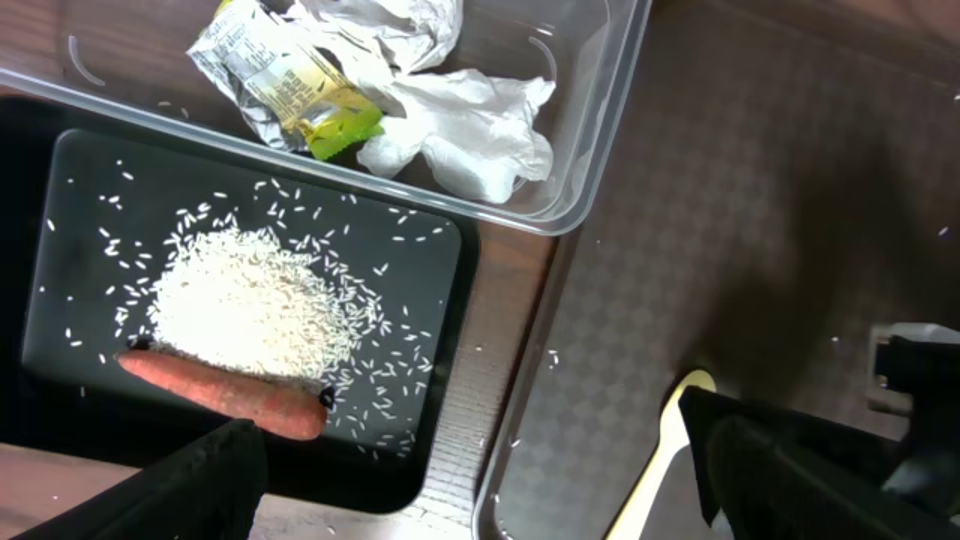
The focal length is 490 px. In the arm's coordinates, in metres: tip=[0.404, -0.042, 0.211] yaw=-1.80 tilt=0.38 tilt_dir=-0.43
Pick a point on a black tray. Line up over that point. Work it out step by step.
Black tray: pixel (117, 422)
Where the gripper would land: (454, 295)
Offset right in the image ≈ -0.214 m
Offset up in the image ≈ -0.082 m
Image right, in the arm's axes = (cos(yaw), sin(yaw)) = (cos(-1.80), sin(-1.80)) = (-0.227, -0.974)
Image up, in the arm's axes = (-sin(yaw), cos(yaw)) = (0.974, -0.227)
Move = offset right * image right + offset up * image up = -0.214 * (-0.227, -0.974) + (-0.082) * (0.974, -0.227) = (-0.031, 0.227) m
Goal = tip + move = (0.404, -0.042) + (-0.031, 0.227) = (0.373, 0.185) m
Distance to move = sqrt((-0.031)^2 + 0.227^2) = 0.229 m
Already lined up (within 0.02 m)? 0.229 >= 0.02, so no
